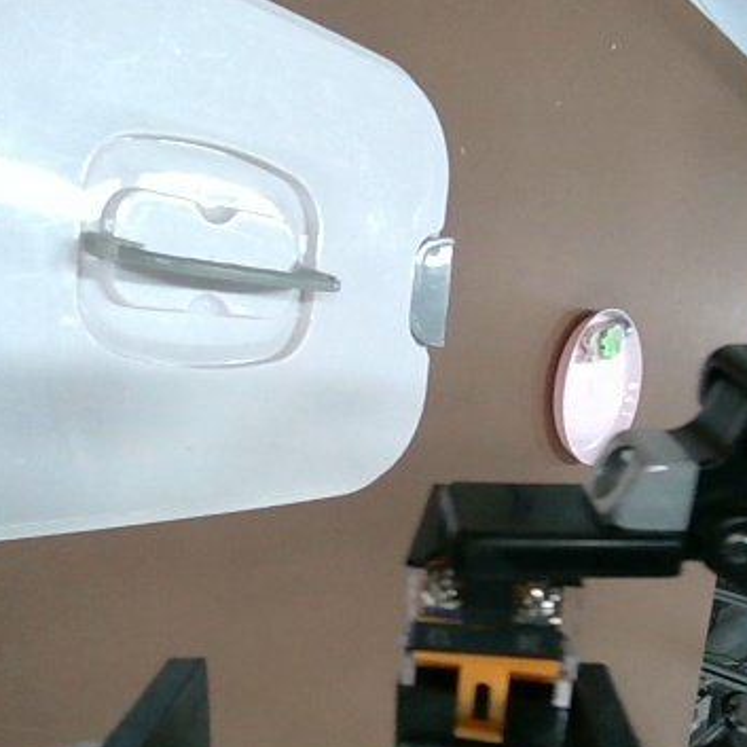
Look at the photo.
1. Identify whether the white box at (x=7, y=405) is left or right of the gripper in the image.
left
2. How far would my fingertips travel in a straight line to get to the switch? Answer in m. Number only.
0.021
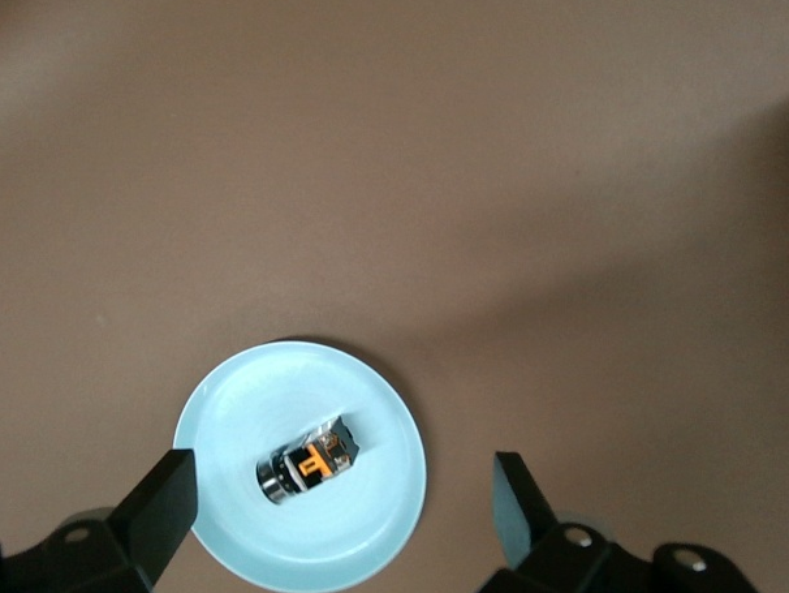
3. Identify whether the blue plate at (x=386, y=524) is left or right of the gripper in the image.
right
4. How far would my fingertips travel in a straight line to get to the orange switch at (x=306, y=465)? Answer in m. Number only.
0.190
